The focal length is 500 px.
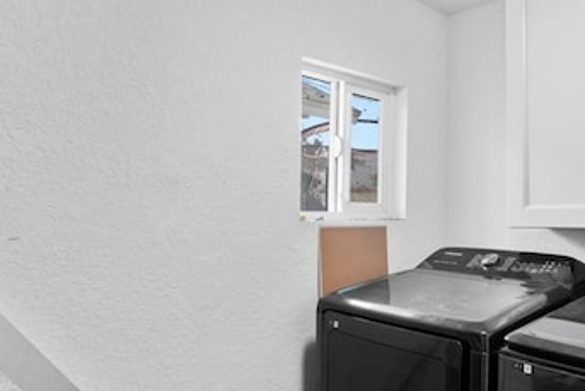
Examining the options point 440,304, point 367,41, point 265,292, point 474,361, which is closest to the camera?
point 474,361

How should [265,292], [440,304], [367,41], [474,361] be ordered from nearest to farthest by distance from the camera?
[474,361]
[440,304]
[265,292]
[367,41]

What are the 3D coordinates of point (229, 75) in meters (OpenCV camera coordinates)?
(-0.18, -0.37, 1.63)

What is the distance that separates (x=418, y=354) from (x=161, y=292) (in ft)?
2.41

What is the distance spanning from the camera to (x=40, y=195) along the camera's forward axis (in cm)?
134

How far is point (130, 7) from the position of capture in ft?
4.83

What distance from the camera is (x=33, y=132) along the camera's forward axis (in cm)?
133

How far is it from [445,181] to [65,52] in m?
1.59

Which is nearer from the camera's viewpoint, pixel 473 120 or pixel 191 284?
pixel 191 284

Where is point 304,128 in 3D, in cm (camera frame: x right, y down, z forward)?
(6, -26, 199)

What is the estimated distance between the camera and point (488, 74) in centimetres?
216

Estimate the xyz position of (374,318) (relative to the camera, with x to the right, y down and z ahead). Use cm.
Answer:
(24, 36, 142)

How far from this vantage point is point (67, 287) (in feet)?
4.46

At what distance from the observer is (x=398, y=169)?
217cm

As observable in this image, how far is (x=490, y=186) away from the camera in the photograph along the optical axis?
2122 mm

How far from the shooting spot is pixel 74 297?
1368 millimetres

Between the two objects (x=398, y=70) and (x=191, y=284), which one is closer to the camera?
(x=191, y=284)

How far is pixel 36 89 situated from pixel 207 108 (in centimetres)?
43

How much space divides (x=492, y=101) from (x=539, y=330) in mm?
1335

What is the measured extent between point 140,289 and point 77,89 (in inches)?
21.2

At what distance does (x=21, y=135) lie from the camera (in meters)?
1.32

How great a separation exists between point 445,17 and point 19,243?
76.4 inches

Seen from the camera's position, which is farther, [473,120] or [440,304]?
[473,120]
